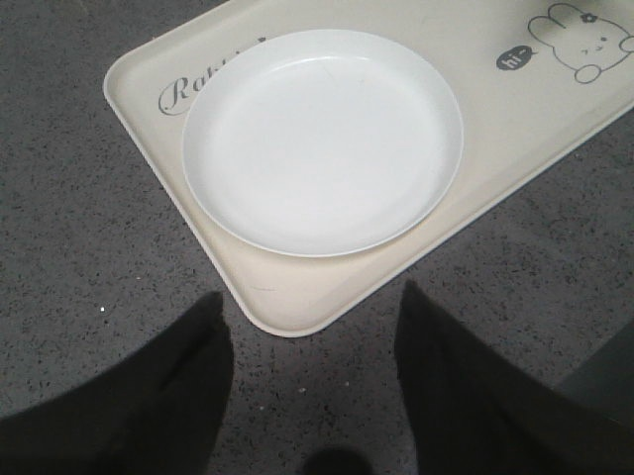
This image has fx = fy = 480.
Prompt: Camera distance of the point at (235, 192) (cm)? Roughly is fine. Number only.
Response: 32

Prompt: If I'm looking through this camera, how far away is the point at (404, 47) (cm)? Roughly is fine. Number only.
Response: 35

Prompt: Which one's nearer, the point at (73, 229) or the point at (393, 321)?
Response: point at (393, 321)

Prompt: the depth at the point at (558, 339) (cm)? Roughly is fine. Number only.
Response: 26

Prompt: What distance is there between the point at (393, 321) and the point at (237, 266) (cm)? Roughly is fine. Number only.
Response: 10

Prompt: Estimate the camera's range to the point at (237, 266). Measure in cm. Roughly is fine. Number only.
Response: 30

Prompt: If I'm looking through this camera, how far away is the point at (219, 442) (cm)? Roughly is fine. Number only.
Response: 25

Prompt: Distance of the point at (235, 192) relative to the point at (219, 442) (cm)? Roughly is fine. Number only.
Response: 15

